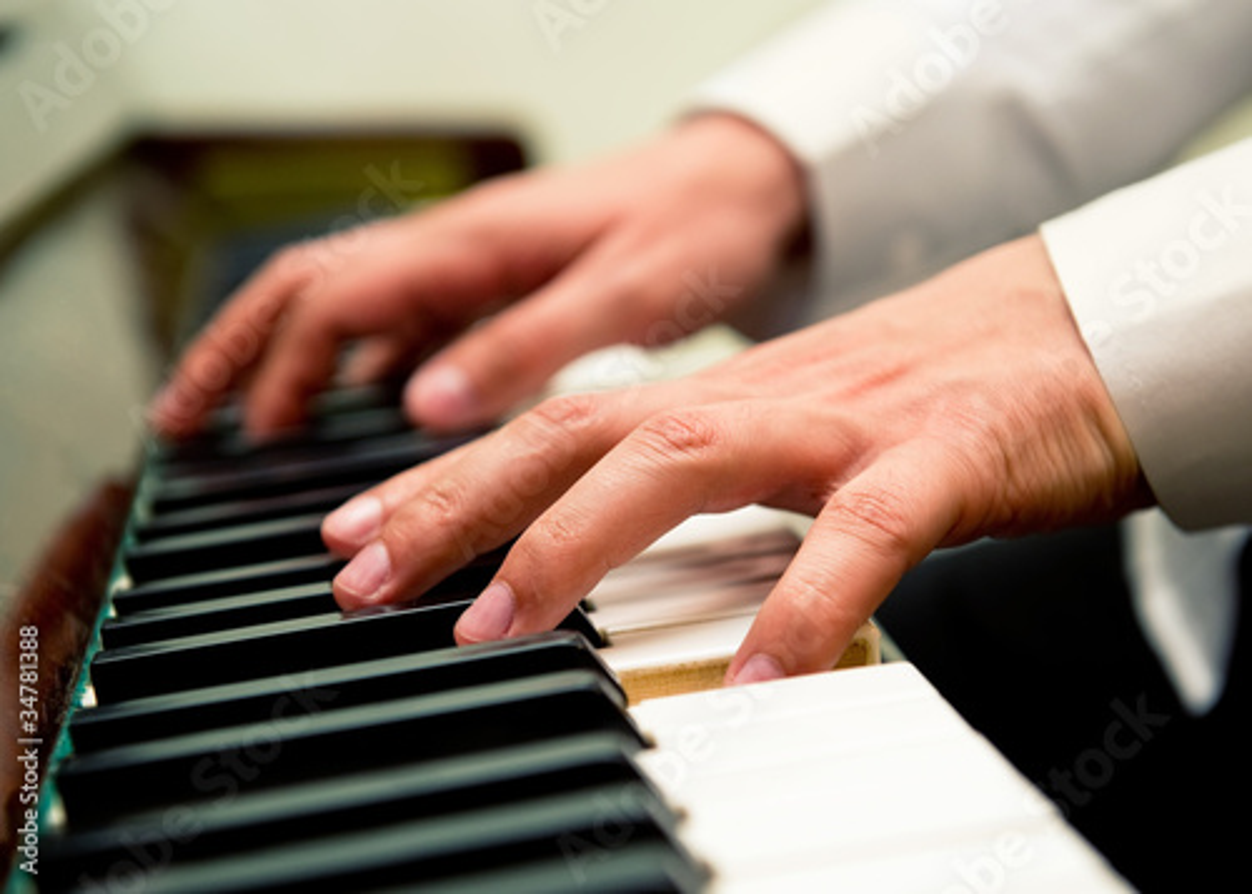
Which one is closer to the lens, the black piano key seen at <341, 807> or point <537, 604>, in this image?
The black piano key seen at <341, 807> is in front.

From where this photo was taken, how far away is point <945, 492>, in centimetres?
33.0cm or so.

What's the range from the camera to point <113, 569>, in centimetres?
Its depth is about 36.4cm.

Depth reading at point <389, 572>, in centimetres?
About 33.0cm from the camera.

